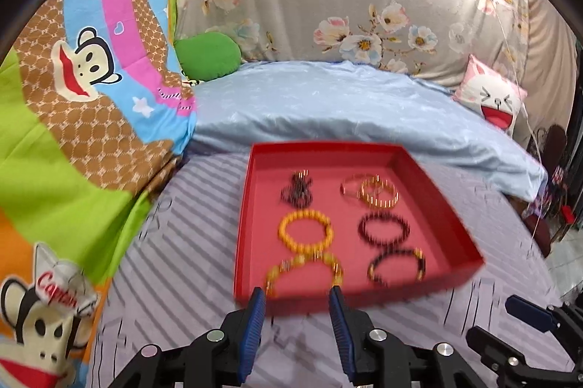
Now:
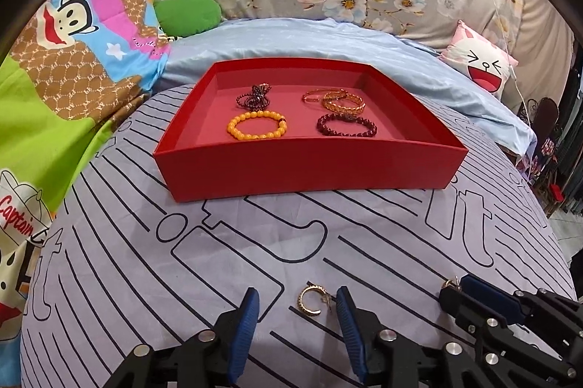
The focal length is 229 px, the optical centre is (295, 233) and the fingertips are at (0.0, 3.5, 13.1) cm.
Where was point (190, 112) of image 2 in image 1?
[246, 220]
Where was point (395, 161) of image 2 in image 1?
[427, 281]
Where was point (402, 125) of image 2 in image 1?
[431, 219]
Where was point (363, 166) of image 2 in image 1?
[404, 291]
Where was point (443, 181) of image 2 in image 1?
[463, 283]
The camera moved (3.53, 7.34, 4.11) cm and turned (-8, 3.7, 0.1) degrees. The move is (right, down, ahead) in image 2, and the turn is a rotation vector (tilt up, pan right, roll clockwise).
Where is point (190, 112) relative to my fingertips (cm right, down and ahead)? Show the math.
Match in image 1: (246, 220)
Lens distortion: too large to triangulate
Depth by eye ≈ 18.0 cm
Right of the camera ≈ -10.1 cm
Down from the camera ≈ -11.5 cm
Offset = (right, down, depth) - fingertips = (-10.1, -11.5, 18.0) - (0.0, 3.5, 13.1) = (-10.1, -15.0, 4.9) cm
Between the fingers? no
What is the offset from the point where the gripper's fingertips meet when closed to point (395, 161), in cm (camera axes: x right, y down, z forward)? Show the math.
Match in image 1: (427, 281)
Lens distortion: too large to triangulate
Depth by eye ≈ 14.9 cm
Right of the camera ≈ 7.2 cm
Down from the camera ≈ -5.2 cm
Offset = (right, down, depth) - fingertips = (7.2, -5.2, 14.9) - (0.0, 3.5, 13.1) = (7.2, -8.7, 1.8) cm
Between the fingers? no
